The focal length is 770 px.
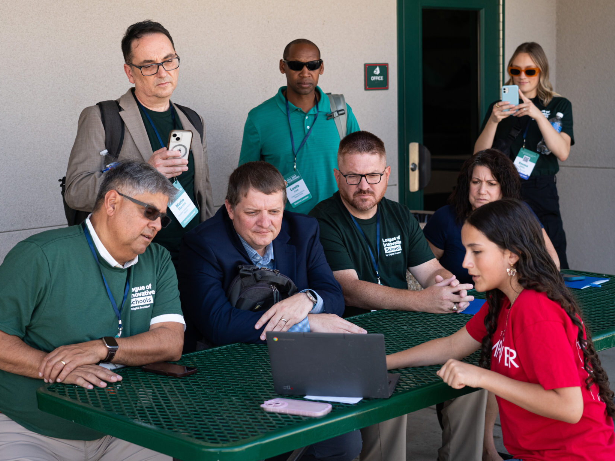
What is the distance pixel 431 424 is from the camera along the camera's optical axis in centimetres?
398

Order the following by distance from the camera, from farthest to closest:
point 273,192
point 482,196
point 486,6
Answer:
point 486,6
point 482,196
point 273,192

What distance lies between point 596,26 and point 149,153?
173 inches

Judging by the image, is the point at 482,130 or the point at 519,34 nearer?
the point at 482,130

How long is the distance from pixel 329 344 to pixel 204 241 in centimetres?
99

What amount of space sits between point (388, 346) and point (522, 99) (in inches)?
105

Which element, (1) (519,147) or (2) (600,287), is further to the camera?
(1) (519,147)

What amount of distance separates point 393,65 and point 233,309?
3.21 m

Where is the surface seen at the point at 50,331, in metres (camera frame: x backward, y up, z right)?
(-2.23, -0.30, -0.75)

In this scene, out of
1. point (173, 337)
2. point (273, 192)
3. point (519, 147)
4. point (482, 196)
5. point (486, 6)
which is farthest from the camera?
point (486, 6)

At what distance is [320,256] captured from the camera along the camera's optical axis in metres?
2.99

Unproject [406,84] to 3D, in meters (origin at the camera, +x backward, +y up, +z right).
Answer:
(-5.45, 1.03, 0.70)

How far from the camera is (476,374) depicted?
6.35 ft

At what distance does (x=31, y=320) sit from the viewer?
2226 millimetres

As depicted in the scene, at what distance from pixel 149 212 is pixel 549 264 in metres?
1.17

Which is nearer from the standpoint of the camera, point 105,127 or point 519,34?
point 105,127

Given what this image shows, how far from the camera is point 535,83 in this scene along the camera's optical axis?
4627mm

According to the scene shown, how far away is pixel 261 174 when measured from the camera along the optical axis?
278cm

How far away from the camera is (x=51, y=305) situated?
7.30ft

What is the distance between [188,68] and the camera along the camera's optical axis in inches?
170

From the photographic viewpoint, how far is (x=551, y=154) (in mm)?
4773

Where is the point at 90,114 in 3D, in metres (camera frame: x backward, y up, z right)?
(-3.08, 0.47, -0.87)

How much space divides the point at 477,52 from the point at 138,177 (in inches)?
162
